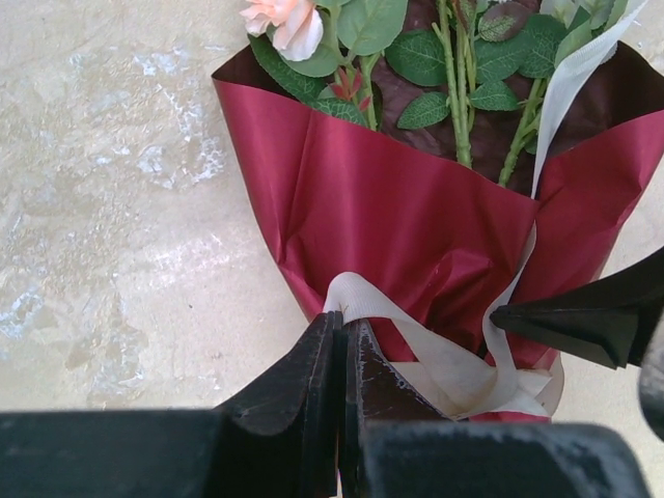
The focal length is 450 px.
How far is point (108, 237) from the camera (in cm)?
25.4
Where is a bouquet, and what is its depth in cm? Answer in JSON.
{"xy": [450, 127], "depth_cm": 26.6}
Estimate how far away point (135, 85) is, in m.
0.24
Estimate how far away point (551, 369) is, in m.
0.25
